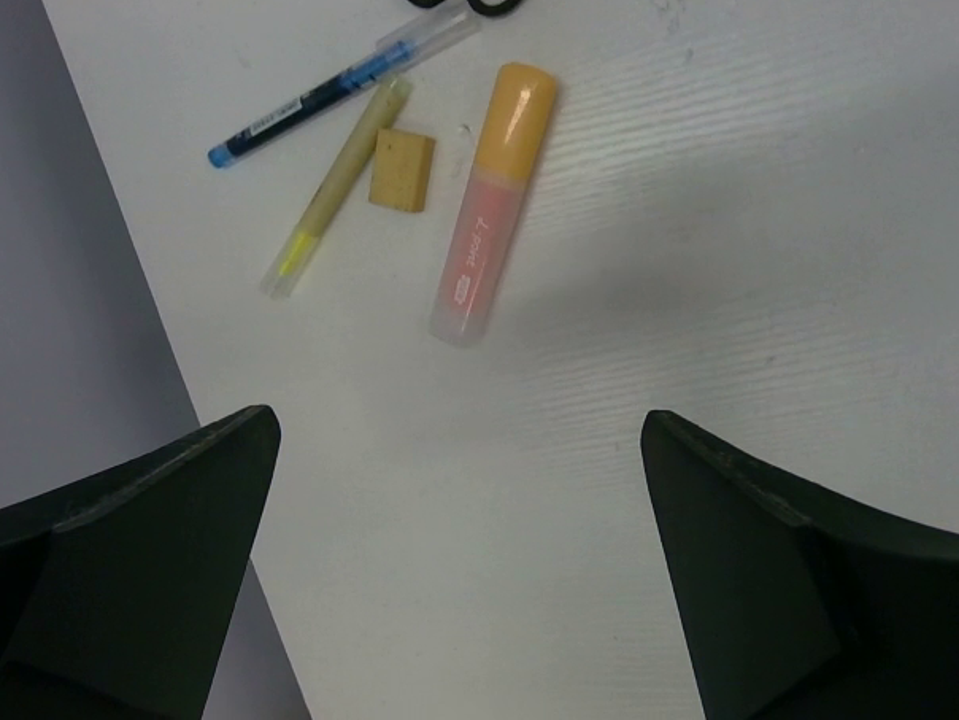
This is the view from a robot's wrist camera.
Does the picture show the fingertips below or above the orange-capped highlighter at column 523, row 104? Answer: below
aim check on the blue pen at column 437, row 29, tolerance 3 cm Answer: yep
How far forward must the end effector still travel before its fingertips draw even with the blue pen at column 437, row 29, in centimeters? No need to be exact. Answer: 18
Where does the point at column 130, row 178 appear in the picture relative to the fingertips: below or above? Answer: above
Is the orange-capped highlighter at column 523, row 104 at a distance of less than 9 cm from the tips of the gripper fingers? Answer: nope
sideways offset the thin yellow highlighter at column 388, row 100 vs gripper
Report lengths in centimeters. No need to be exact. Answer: left: 4
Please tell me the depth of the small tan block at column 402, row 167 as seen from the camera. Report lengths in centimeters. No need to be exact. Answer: 26
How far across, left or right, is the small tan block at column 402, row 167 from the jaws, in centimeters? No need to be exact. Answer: left: 3
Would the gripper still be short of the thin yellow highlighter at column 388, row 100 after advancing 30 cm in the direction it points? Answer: nope
